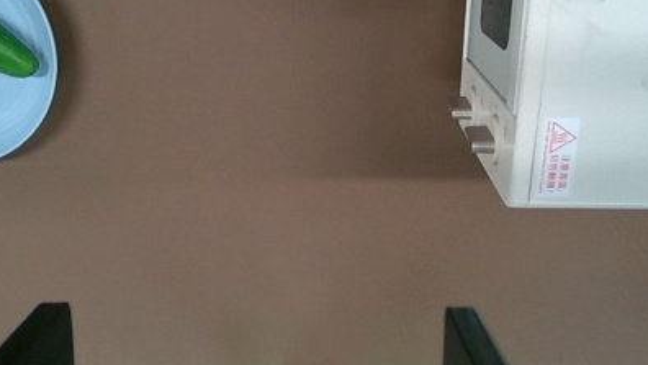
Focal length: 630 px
In the left-right direction, how far is the red warning sticker from the fingers? Tell me briefly.
Roughly 16.7 centimeters right.
Along the viewing direction, how far away is the red warning sticker? Tell me briefly.
Maybe 40.2 centimeters.
